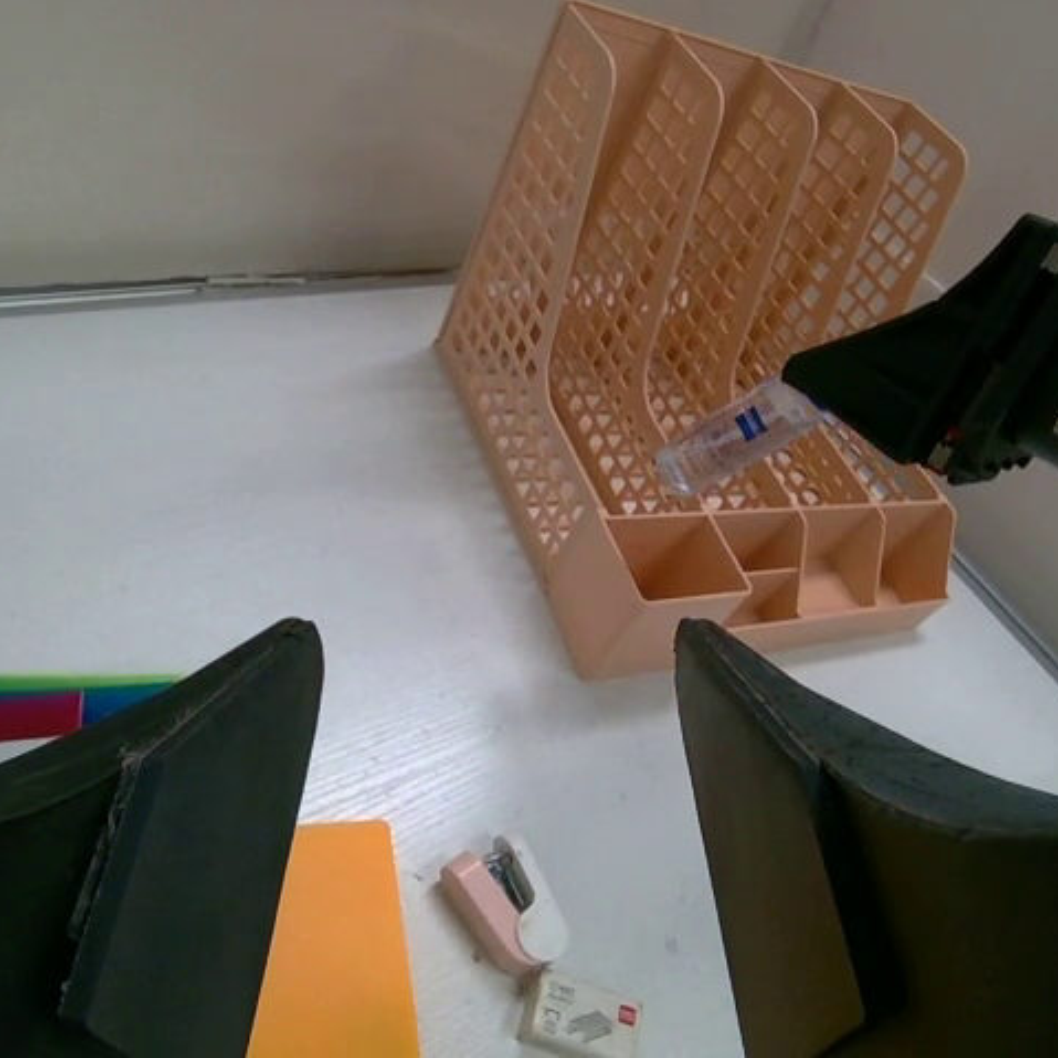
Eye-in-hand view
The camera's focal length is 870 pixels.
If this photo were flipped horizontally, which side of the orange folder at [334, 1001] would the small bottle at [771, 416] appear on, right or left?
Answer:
left
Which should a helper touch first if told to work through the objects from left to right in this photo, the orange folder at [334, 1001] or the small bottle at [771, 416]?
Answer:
the orange folder
